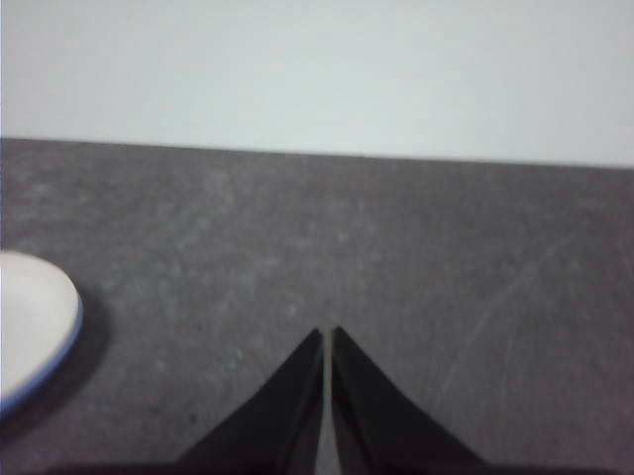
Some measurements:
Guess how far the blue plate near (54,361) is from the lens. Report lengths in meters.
0.278 m.
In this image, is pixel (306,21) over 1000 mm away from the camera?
No.
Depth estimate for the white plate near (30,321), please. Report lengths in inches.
13.1 in.
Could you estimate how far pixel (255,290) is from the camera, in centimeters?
39.2 cm.
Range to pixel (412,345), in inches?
13.2 in.
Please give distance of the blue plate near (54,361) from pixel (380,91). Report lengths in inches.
21.8 in.
